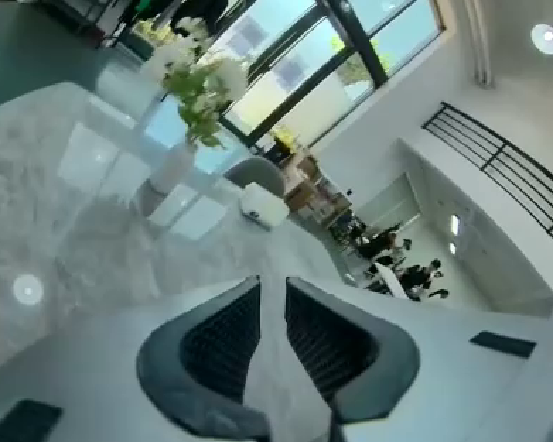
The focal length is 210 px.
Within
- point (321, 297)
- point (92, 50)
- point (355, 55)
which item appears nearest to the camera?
point (321, 297)

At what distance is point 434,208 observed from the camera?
4.76m

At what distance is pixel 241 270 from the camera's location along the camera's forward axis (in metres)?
0.50

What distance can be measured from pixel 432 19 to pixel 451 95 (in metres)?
1.59

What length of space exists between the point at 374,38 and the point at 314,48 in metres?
1.08

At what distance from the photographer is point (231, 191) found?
680 mm

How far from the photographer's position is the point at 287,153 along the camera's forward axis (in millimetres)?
3492

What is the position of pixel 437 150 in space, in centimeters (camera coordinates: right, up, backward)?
(298.8, 116.7, -323.4)

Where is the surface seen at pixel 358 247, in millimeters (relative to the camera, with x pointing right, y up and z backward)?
(2054, -720, -5281)

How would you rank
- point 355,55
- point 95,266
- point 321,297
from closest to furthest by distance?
point 321,297 < point 95,266 < point 355,55

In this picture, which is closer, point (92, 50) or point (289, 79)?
point (92, 50)

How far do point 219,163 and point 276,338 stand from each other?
7.235 ft

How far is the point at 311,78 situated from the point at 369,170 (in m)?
2.17

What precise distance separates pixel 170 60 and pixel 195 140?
0.16 m

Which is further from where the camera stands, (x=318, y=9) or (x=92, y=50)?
(x=318, y=9)

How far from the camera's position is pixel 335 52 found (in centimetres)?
261.9

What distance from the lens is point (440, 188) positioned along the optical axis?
3804 mm

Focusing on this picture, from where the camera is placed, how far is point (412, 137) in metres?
3.60

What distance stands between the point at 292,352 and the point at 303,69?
3510mm

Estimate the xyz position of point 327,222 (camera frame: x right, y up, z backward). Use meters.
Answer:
(0.985, -0.042, -4.118)

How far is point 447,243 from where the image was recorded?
4675mm

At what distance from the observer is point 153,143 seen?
486mm
